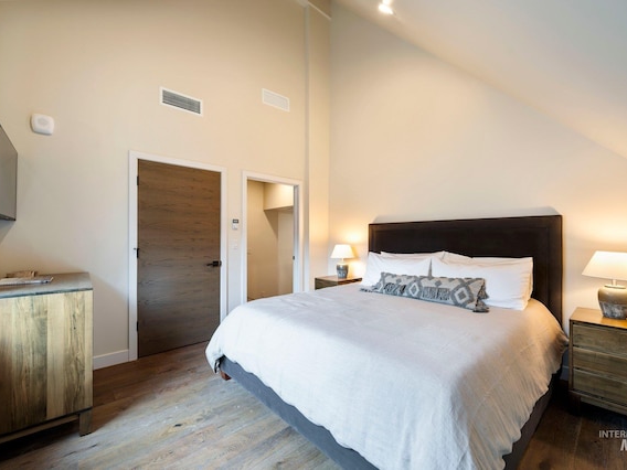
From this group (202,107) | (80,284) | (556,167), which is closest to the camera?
(80,284)

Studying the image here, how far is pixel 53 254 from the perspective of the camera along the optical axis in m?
2.46

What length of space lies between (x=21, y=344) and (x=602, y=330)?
3474 mm

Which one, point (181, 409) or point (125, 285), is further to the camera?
point (125, 285)

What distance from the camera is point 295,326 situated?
5.62 feet

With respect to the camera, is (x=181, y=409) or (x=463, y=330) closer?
(x=463, y=330)

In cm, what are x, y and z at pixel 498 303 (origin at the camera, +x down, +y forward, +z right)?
(54, 211, 146)

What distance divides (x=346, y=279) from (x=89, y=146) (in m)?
3.08

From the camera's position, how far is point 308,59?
419 cm

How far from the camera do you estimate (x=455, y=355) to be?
124 cm

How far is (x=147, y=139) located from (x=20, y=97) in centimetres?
88

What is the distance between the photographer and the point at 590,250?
2.14 m

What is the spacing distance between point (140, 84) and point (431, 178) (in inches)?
126

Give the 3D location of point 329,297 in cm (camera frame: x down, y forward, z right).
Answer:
(55, 247, 15)

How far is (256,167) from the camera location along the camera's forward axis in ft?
12.2

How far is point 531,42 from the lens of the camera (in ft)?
4.02

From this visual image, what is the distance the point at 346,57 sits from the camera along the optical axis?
4175mm

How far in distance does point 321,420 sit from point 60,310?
5.30 feet

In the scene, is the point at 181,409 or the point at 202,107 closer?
the point at 181,409

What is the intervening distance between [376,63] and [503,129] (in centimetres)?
199

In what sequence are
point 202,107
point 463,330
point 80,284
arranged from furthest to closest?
1. point 202,107
2. point 80,284
3. point 463,330

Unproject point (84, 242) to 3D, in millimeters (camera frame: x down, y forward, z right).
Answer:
(64, 2598, -2045)

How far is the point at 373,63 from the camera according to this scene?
3761 mm
